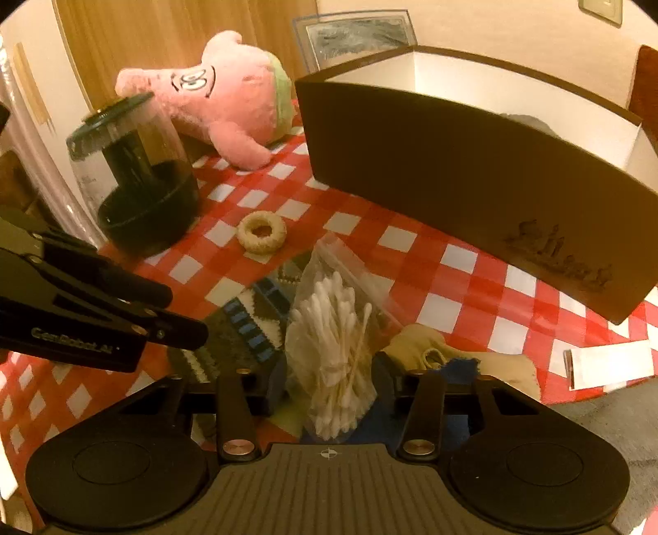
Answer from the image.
Query: So how far away from us is the spot at 283,31 in this picture in cm? Round it.
Result: 42 cm
Query: So how far away from us is the spot at 420,234 in this picture in cm? Round it.
Result: 25 cm
Query: So how far away from us is the spot at 564,198 in this picture in cm? Round it.
Result: 15 cm
Query: So how far away from us is the spot at 173,159 in this picture in cm? Round it.
Result: 26 cm
